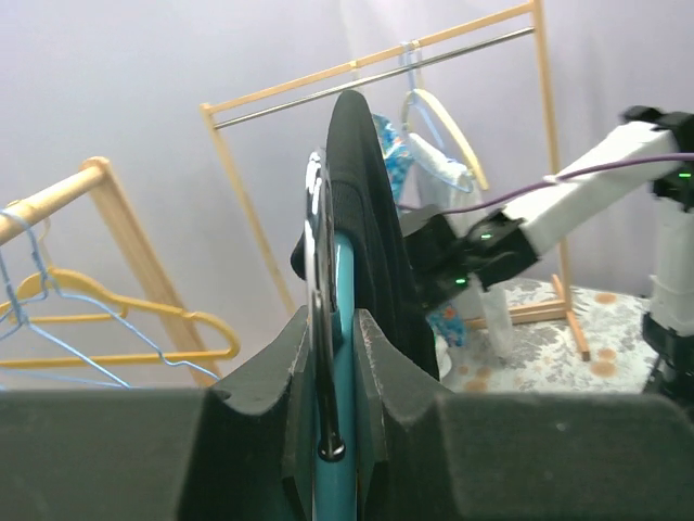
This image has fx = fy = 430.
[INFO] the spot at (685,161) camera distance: 46cm.
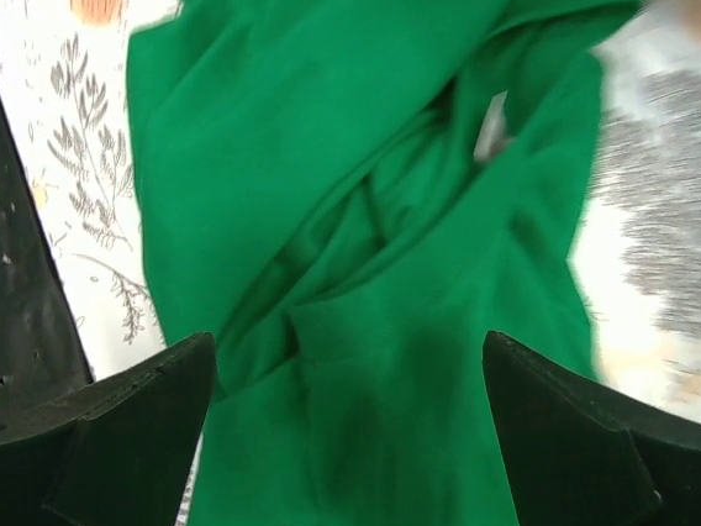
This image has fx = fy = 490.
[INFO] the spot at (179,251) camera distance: 19cm.
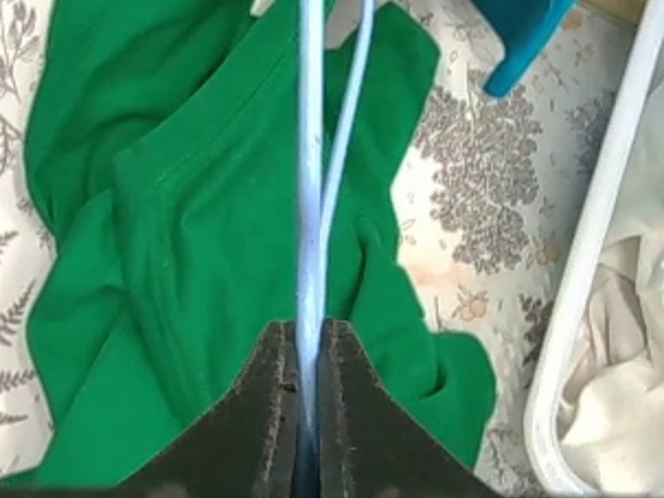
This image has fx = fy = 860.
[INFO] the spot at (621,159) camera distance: 41cm.
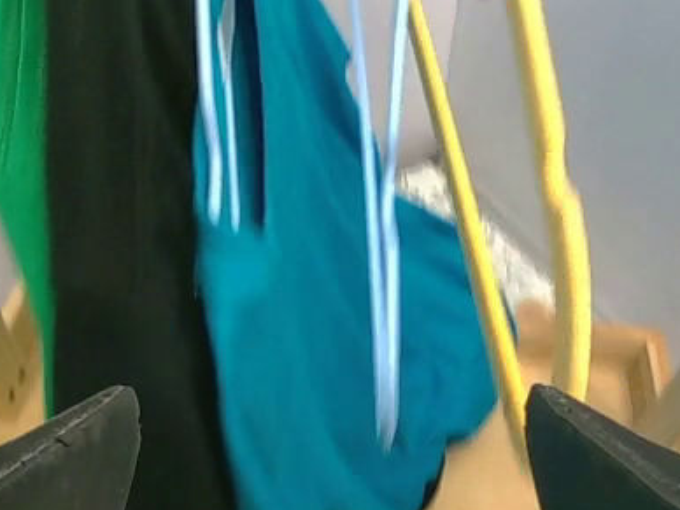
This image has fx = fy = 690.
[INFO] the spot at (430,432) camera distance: 47cm.
